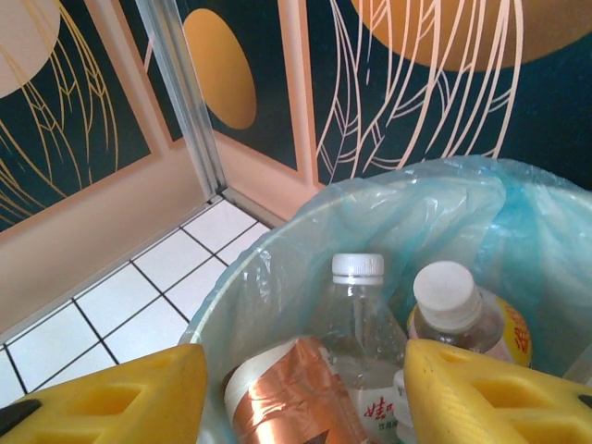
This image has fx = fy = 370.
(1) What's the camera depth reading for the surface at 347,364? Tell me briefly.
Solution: Looks like 8.0 in.
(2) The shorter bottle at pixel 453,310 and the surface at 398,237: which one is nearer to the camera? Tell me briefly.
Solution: That would be the shorter bottle at pixel 453,310.
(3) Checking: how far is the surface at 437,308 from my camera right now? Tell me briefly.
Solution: Around 6.9 in.
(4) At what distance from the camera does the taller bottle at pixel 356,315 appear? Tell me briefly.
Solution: 8.7 in or so.
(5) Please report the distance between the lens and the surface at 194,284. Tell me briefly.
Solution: That's 22.0 in.
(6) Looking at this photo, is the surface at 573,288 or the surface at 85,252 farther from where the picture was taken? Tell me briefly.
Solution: My answer is the surface at 85,252.
